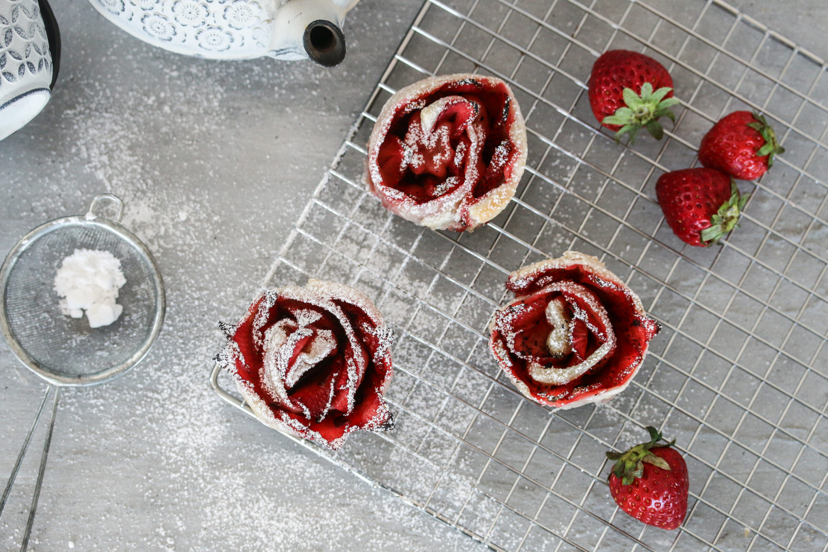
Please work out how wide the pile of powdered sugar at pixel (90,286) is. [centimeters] Just about 3.1 cm.
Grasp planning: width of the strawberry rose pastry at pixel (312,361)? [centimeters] About 7.0 cm across.
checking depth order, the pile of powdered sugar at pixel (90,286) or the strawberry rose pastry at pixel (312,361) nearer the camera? The strawberry rose pastry, I think.
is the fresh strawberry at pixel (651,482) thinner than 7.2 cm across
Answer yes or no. Yes.
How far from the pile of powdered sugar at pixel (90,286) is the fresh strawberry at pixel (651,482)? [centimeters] That's roughly 25.7 cm.
